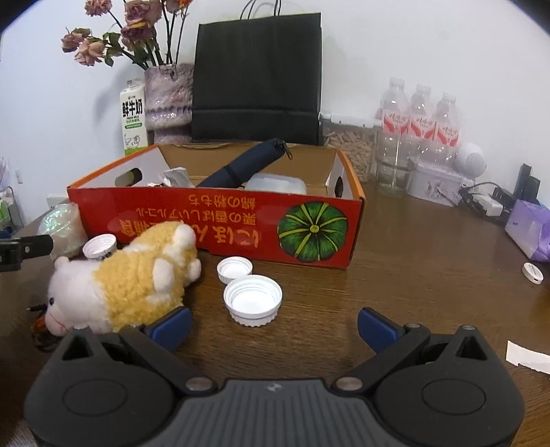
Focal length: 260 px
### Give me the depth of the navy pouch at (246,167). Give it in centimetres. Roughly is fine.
27

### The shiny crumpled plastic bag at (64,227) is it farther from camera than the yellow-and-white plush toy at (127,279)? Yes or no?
Yes

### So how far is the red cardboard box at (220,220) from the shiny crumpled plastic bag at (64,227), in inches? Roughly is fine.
7

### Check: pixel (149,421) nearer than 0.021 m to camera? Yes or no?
No

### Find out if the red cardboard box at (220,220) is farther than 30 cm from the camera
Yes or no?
No

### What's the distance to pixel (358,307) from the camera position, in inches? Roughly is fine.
8

